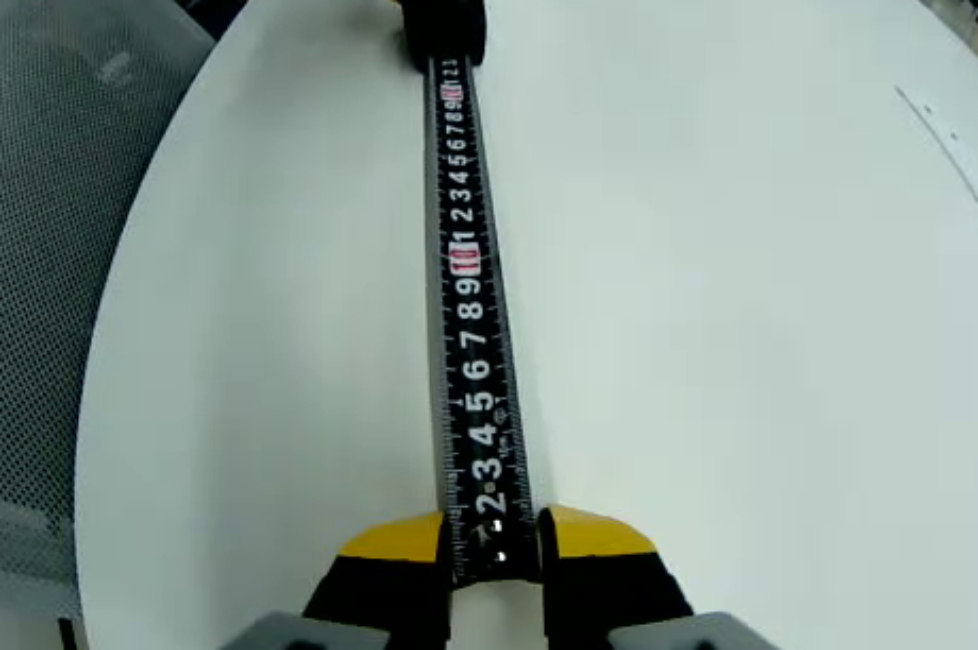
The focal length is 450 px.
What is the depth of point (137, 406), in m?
0.144
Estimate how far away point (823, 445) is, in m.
0.129
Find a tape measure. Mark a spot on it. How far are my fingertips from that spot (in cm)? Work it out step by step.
Where the fingertips would meet: pixel (513, 507), depth ≈ 12.5 cm
Tape measure: pixel (490, 510), depth ≈ 11.1 cm
Forward = object depth - fingertip depth = 11.1 - 12.5 = -1.4 cm
Right of the fingertips ≈ -0.7 cm
Down from the fingertips ≈ -0.6 cm
Distance = √(forward² + right² + down²) = √((-1.4)² + (-0.7)² + (-0.6)²) = 1.7 cm
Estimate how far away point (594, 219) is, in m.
0.176
